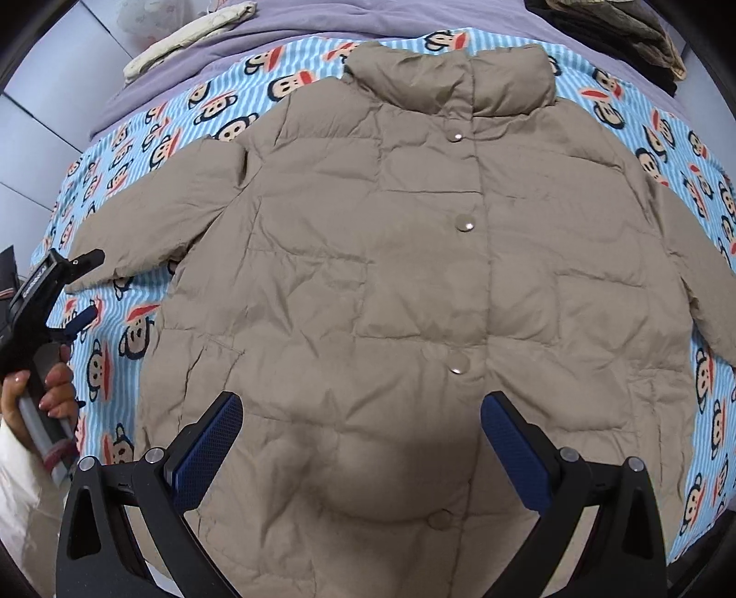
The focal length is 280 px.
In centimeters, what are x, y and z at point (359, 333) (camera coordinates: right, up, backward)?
(-0.1, -1.1, -16.6)

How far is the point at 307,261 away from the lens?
0.600 feet

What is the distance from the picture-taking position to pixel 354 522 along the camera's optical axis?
135 mm

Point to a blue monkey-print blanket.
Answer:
[106,349]

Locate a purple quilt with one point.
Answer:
(275,41)

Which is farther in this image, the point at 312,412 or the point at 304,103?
the point at 304,103

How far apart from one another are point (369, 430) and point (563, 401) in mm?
119

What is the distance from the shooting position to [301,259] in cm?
18.4

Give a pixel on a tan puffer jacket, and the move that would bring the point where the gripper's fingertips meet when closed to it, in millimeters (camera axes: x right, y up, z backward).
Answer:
[391, 275], offset (18, 61, -43)

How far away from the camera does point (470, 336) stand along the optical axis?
0.516 ft

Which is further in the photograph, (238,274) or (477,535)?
(238,274)

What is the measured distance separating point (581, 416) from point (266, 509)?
0.674 ft

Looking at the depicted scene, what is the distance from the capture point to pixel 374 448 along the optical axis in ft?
0.47

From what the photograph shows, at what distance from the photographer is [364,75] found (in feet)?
0.64

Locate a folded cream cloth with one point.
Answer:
(188, 32)

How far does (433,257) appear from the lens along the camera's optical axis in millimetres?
168

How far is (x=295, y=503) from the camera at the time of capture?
0.14 meters

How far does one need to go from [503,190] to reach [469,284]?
0.09 metres

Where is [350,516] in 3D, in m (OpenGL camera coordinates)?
(-0.006, -0.118, -0.136)

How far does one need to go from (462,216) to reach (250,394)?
180 millimetres
